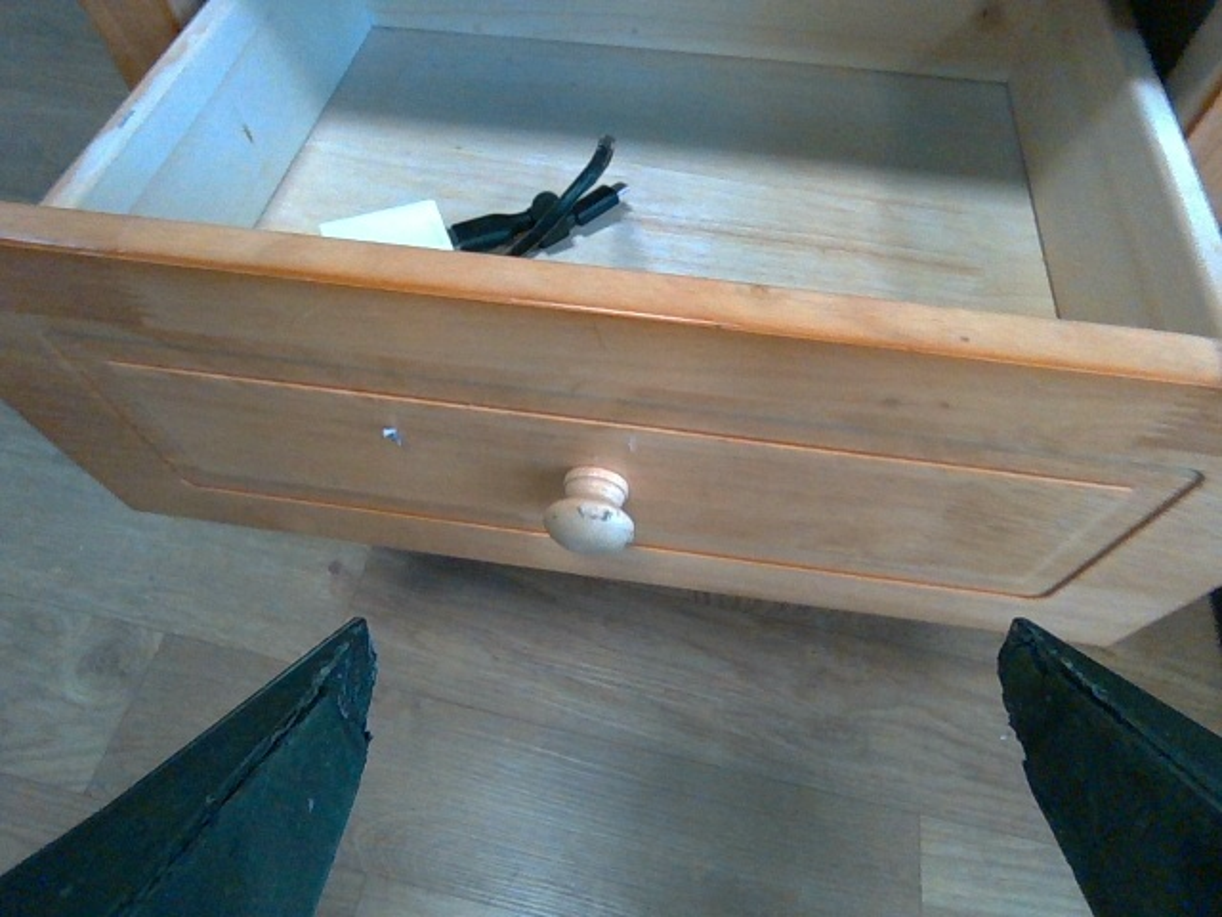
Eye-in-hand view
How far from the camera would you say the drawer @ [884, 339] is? approx. 15.6 cm
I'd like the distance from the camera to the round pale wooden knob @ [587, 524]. approx. 20.4 cm
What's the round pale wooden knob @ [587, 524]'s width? approx. 2.0 cm
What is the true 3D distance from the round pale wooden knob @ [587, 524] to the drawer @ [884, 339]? approx. 8.9 cm
